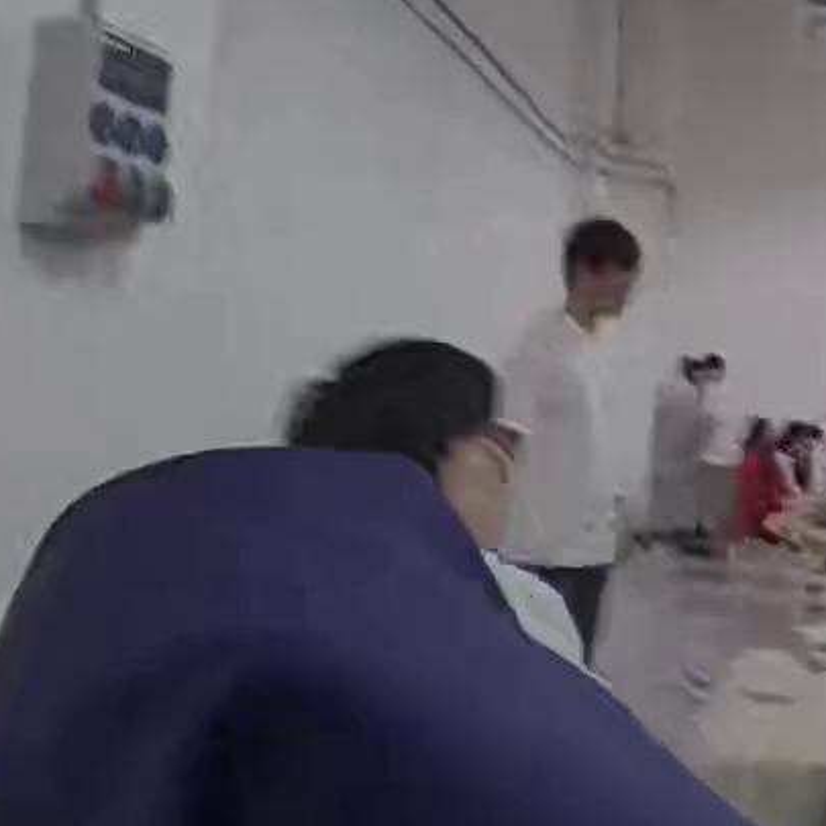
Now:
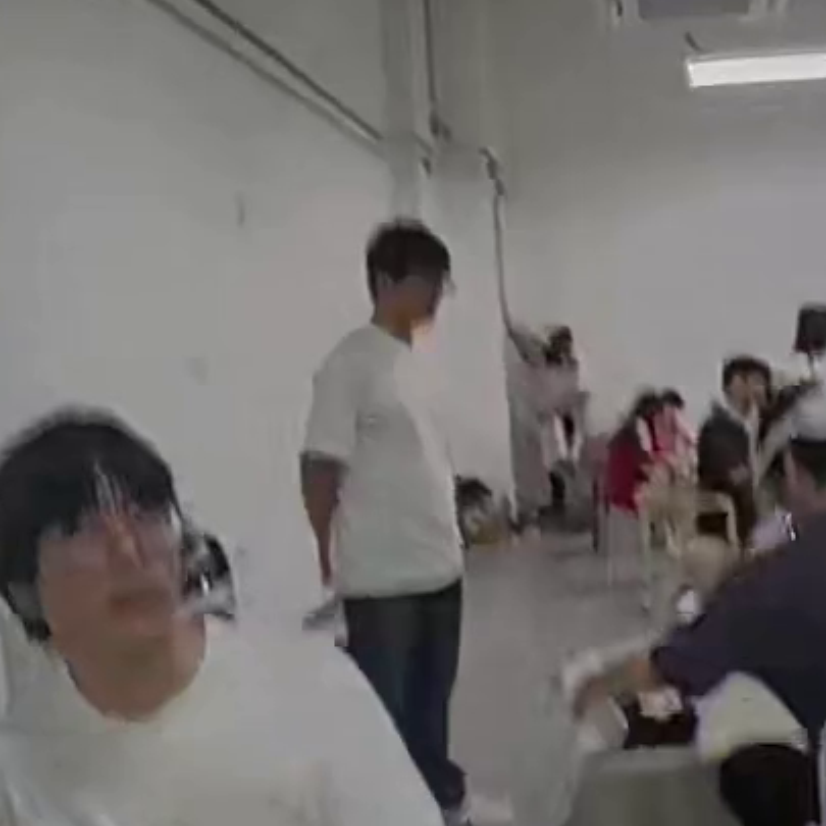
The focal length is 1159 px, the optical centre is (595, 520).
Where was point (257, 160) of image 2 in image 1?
[457, 140]
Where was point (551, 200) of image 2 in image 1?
[715, 224]
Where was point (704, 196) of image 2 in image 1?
out of view
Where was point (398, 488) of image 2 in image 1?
[567, 469]
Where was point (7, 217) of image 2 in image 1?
[219, 158]
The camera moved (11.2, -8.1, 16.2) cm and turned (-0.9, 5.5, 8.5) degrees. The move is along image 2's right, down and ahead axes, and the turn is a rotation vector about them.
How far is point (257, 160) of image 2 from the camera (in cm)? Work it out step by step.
In image 1: (457, 140)
Lens distortion: too large to triangulate
Depth: about 589.7 cm
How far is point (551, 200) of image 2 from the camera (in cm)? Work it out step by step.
In image 1: (715, 224)
Lens distortion: small
With the camera's turn undone = (715, 224) rotated by (0.9, -5.5, -8.5) degrees = (558, 199)
Disparity in x = 558 - 551 = 7 px, too small to triangulate
Depth: about 893.7 cm
